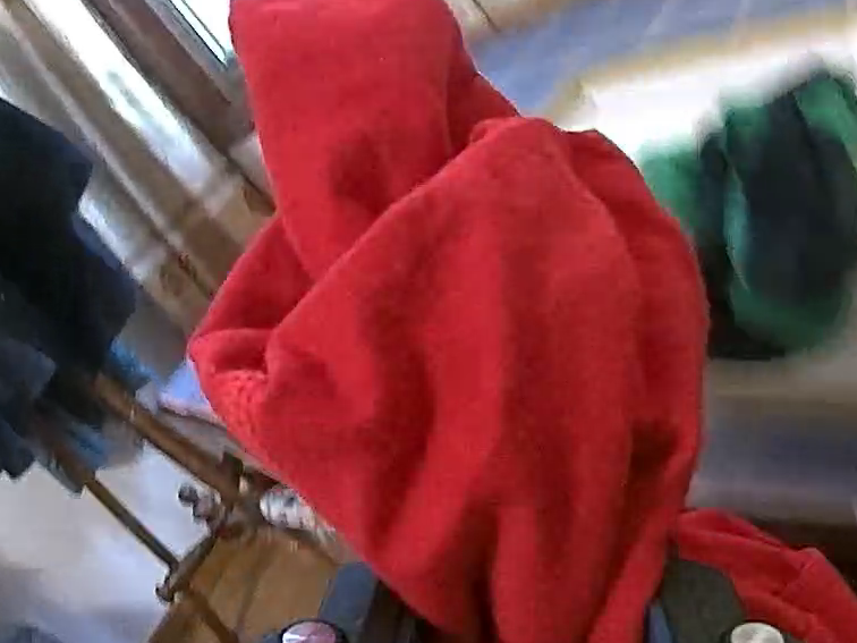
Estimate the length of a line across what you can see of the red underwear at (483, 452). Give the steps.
Actual size ≈ 5.8 cm
Edge pixels: (331, 529), (706, 340)
Apparent size = √((706 - 331)² + (529 - 340)²) = 420 px
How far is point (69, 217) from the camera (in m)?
1.019
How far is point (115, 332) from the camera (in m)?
1.117
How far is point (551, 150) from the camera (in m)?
0.095
